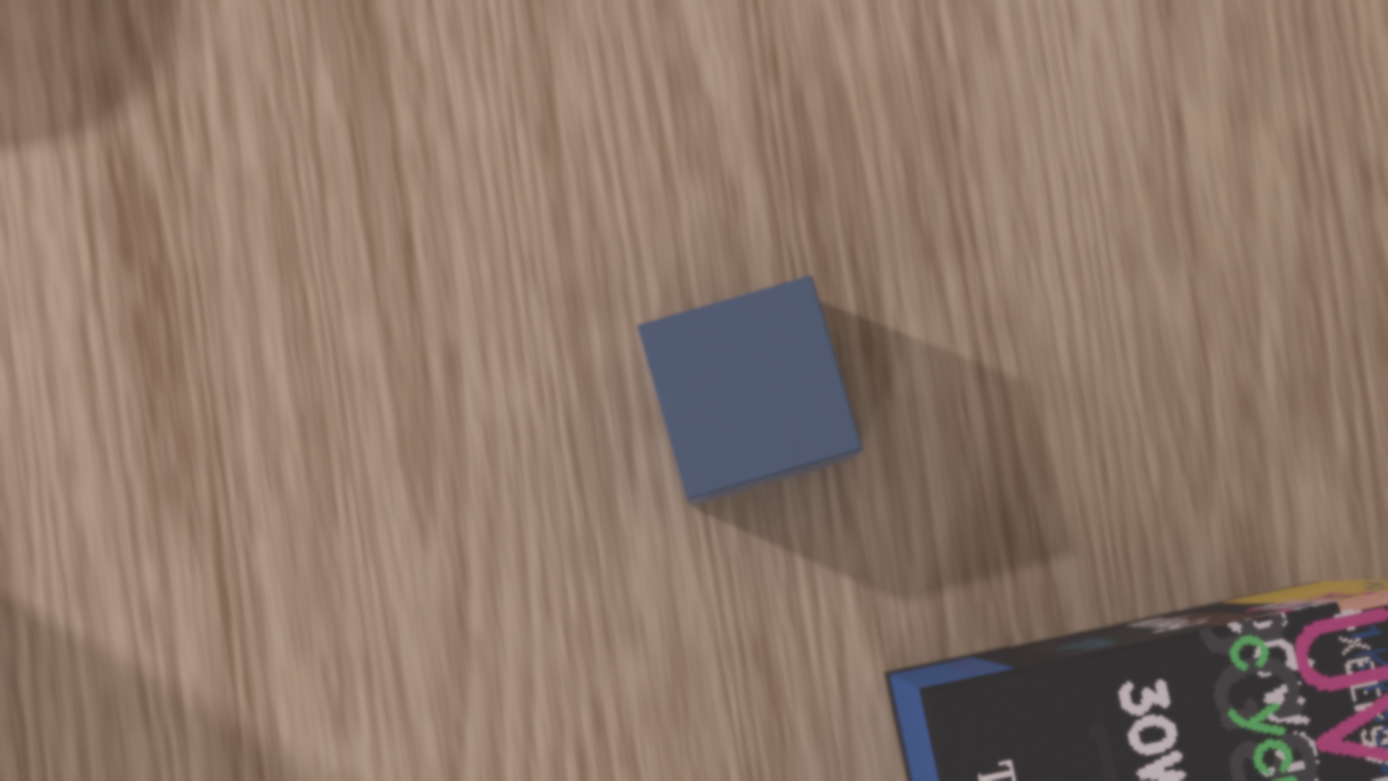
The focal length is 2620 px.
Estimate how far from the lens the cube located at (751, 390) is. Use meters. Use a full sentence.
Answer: The range from the camera to the cube located at (751, 390) is 0.376m.
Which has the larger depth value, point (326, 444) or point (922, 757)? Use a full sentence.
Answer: For point (326, 444) versus point (922, 757), the deeper object is point (326, 444).
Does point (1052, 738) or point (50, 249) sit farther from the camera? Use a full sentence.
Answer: Measured from the camera, the farther of point (1052, 738) and point (50, 249) is point (50, 249).
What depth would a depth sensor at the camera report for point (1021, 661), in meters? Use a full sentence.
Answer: Point (1021, 661) has a depth from the camera of 0.339m.
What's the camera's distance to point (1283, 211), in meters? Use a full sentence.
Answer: From the lens, point (1283, 211) is about 0.403m away.
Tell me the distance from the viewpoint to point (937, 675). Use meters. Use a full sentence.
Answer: The depth of point (937, 675) is 0.349m.
